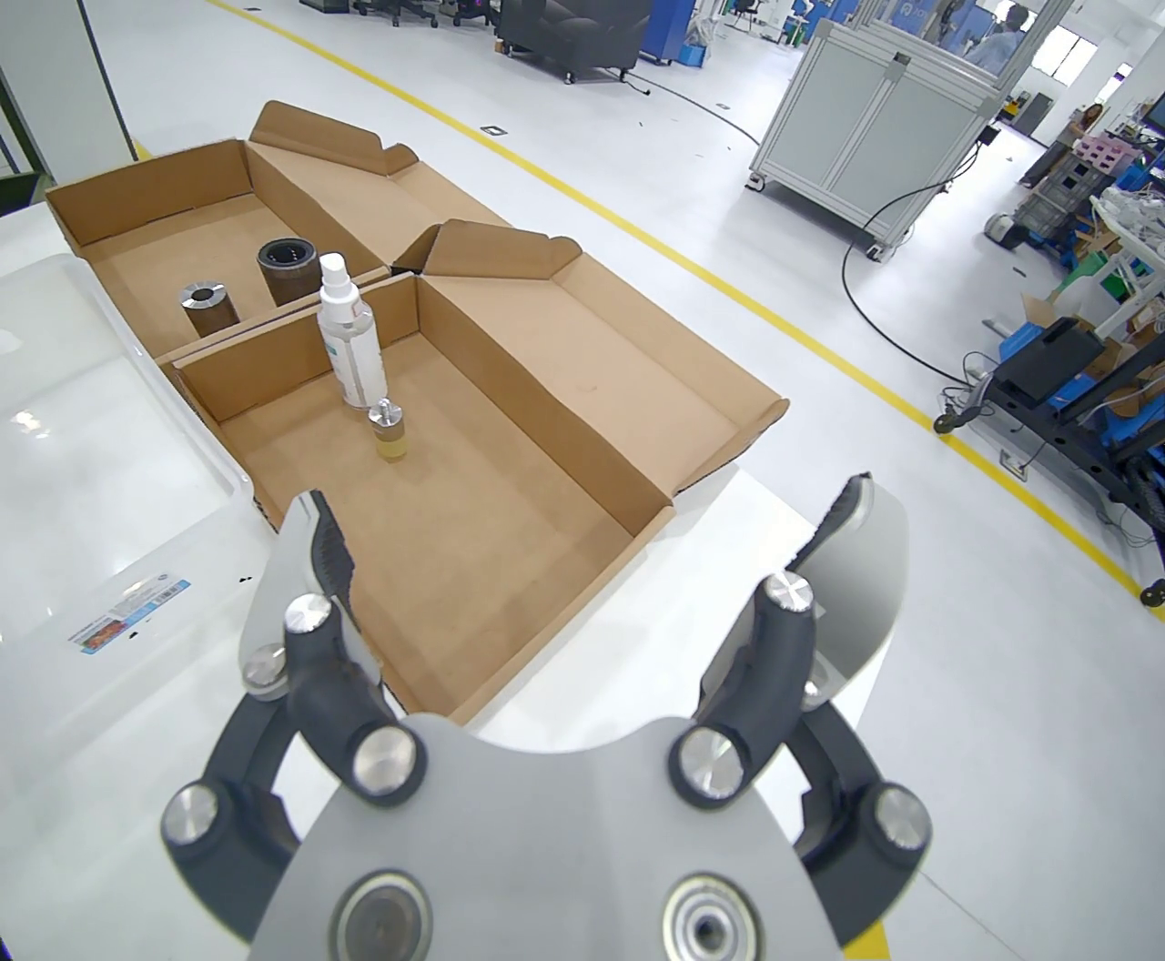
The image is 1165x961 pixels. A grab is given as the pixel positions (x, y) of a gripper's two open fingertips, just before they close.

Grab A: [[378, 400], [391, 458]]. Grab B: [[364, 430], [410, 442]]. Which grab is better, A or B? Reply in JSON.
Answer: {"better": "B", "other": "blocked"}

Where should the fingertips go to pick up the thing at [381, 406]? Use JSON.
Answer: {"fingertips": [[360, 440], [418, 430]]}

